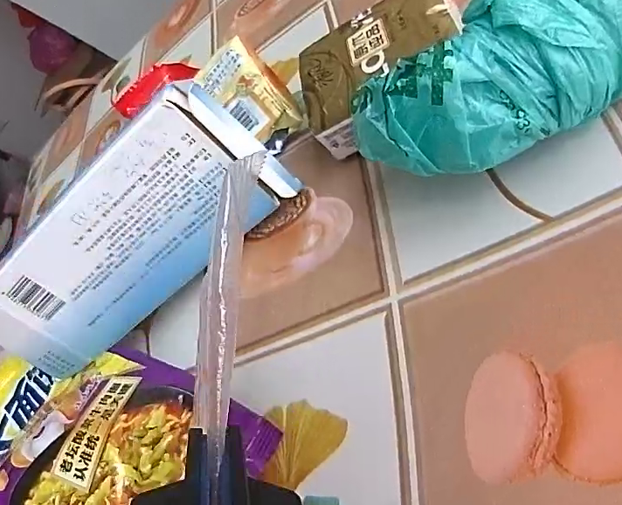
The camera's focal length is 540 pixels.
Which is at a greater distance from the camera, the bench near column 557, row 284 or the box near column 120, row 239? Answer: box
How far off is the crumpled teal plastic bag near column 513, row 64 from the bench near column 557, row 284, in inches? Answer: 2.6
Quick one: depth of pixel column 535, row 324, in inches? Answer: 6.1
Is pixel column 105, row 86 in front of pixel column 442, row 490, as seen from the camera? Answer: Nope
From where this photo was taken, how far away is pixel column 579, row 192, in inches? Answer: 6.3
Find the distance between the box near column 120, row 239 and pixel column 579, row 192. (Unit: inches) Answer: 7.2
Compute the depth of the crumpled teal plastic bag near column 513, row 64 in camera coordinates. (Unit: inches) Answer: 5.6
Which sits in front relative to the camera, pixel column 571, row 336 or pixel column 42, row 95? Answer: pixel column 571, row 336
